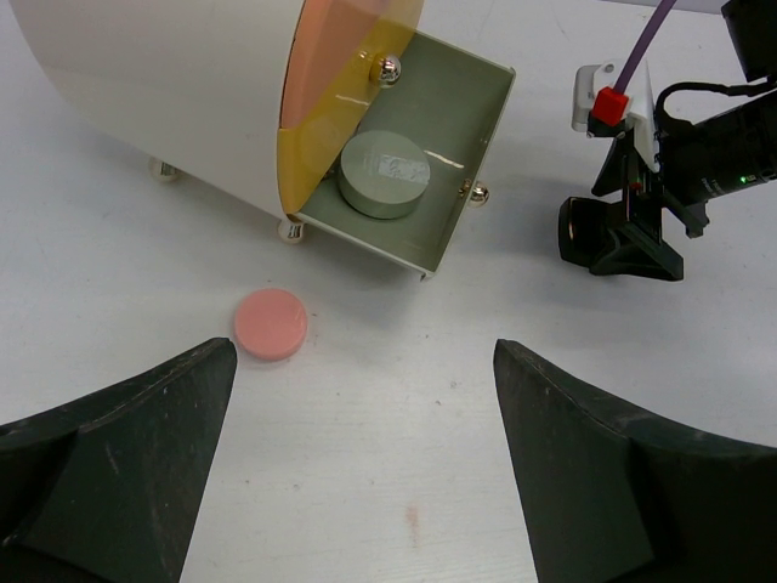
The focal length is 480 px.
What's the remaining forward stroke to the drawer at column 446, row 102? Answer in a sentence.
The gripper's remaining advance to be level with the drawer at column 446, row 102 is 31.2 cm.

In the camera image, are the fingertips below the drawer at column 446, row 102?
Yes.

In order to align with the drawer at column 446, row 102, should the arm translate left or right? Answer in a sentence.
To grasp the drawer at column 446, row 102, the jaws have to slide right.

